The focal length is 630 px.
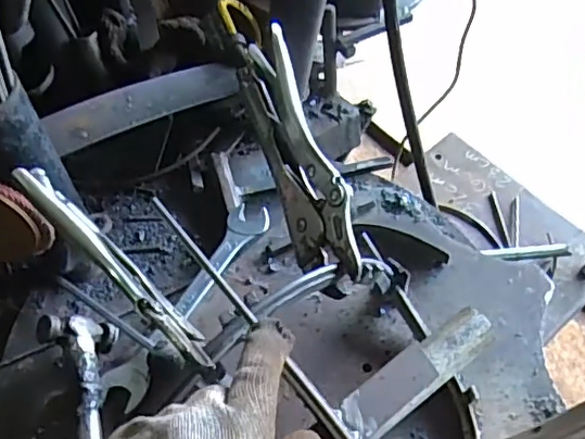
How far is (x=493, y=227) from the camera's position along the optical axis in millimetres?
929

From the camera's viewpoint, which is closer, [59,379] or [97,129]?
[59,379]

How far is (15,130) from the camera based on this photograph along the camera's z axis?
416 mm

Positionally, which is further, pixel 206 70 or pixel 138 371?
pixel 206 70

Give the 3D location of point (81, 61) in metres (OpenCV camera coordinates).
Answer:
(-0.217, -0.163, 0.653)

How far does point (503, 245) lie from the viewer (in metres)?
0.92

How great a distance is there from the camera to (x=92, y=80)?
0.66 meters

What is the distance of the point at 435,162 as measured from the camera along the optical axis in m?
0.99

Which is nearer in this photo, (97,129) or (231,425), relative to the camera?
(231,425)

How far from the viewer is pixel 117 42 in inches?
25.94

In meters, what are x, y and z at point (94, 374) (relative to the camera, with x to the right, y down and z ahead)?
(-0.151, 0.118, 0.484)

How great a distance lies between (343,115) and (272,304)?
0.35 m

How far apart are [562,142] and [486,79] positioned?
617mm

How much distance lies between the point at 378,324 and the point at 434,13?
1.54 meters

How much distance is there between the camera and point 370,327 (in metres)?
0.51

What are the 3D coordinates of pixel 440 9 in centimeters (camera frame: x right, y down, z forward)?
(43.4, -61.8, 185.7)

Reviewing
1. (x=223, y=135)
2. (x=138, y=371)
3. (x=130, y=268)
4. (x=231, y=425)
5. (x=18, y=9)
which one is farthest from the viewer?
(x=223, y=135)

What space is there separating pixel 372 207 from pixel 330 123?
15.3 cm

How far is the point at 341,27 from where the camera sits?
0.67m

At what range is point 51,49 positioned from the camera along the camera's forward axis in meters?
0.64

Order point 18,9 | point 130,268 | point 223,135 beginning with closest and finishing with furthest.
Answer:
point 130,268, point 18,9, point 223,135

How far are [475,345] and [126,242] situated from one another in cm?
32.3

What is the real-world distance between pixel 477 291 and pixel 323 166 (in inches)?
7.19
